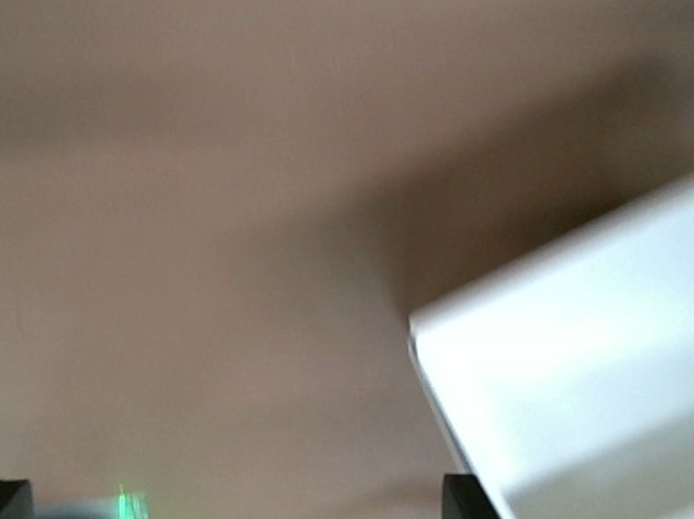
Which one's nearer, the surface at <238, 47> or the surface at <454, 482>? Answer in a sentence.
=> Looking at the surface at <238, 47> and the surface at <454, 482>, what sits nearer the lens is the surface at <454, 482>.
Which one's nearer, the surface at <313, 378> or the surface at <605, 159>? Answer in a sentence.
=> Looking at the surface at <313, 378> and the surface at <605, 159>, what sits nearer the lens is the surface at <605, 159>.
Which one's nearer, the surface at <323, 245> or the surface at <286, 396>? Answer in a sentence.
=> Looking at the surface at <323, 245> and the surface at <286, 396>, what sits nearer the lens is the surface at <323, 245>.
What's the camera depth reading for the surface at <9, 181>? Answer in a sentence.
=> The scene depth at the surface at <9, 181> is 42.0 cm.
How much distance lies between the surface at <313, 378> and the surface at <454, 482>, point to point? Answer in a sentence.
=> From the surface at <313, 378> to the surface at <454, 482> it is 44.5 cm.
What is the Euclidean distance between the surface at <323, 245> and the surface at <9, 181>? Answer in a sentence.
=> distance from the surface at <323, 245> to the surface at <9, 181> is roughly 21.7 cm
